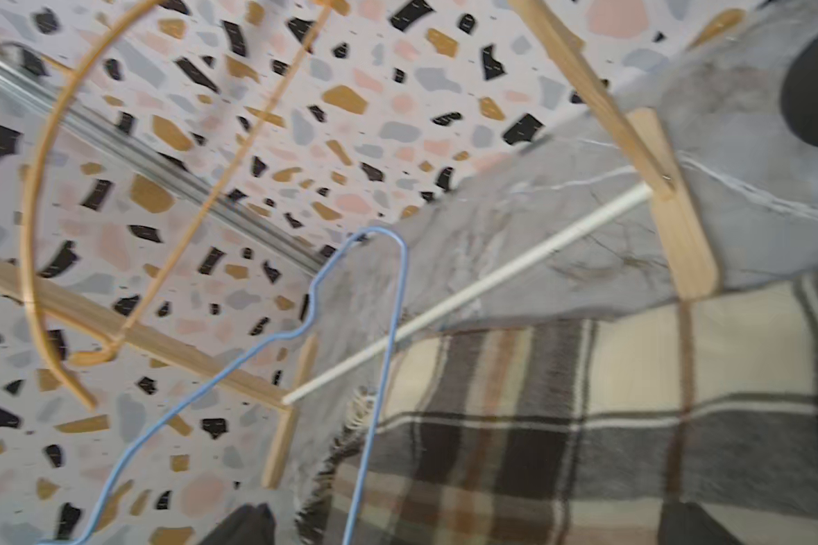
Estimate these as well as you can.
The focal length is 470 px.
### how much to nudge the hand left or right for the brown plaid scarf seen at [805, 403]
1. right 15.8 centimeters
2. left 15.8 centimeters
1.

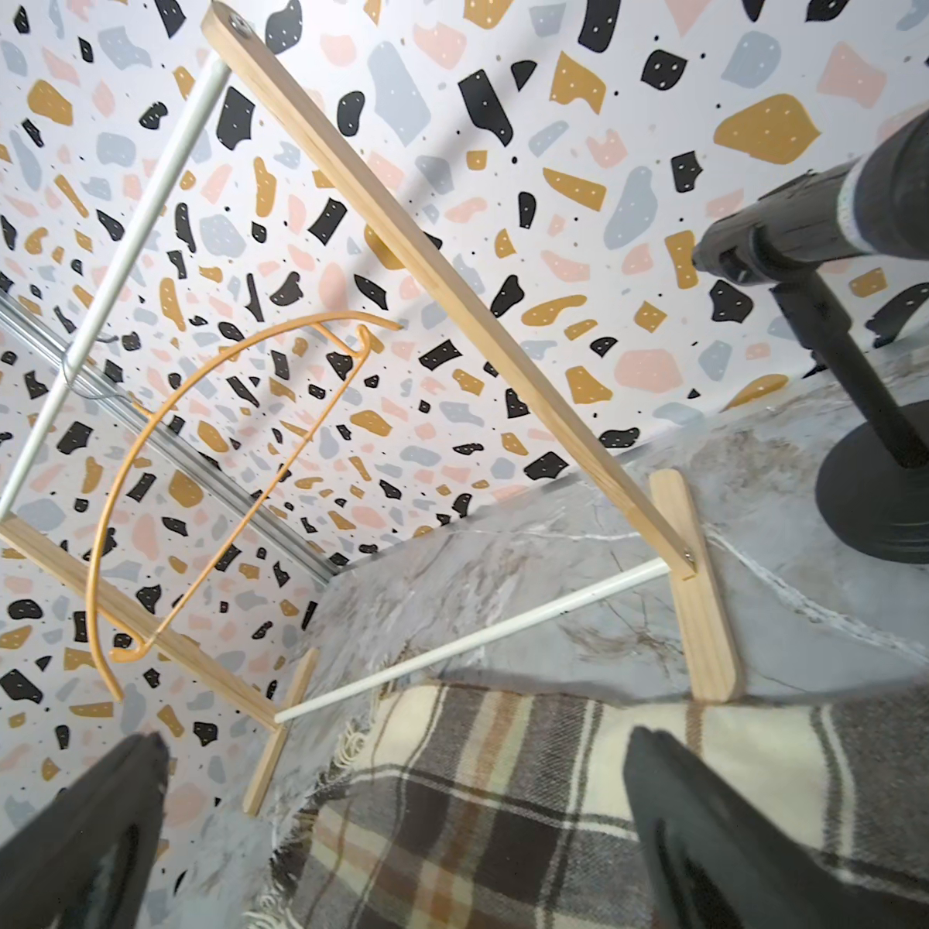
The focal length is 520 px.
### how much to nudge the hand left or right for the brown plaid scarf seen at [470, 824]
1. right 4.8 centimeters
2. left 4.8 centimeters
1.

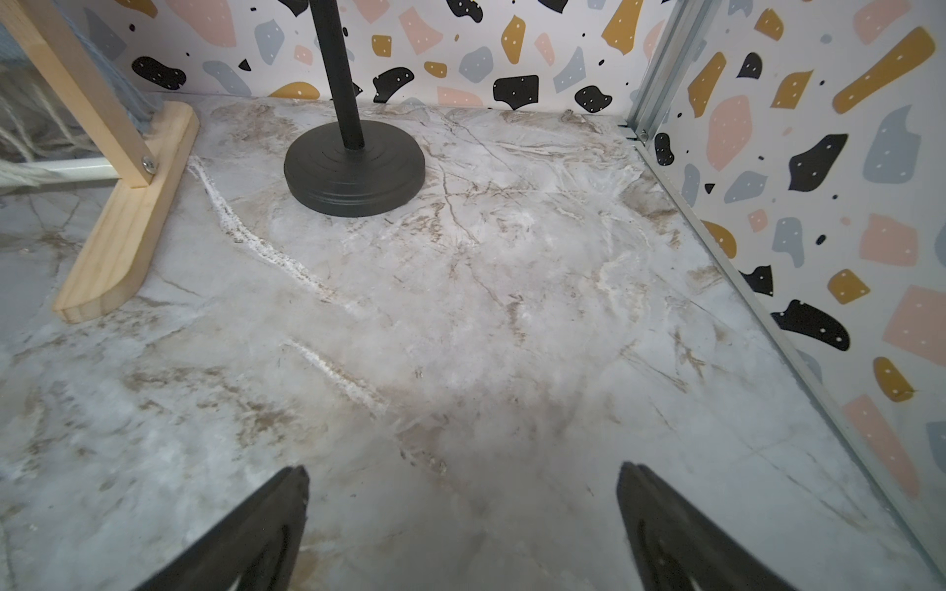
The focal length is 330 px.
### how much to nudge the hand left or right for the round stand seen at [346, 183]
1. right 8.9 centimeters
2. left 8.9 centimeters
2.

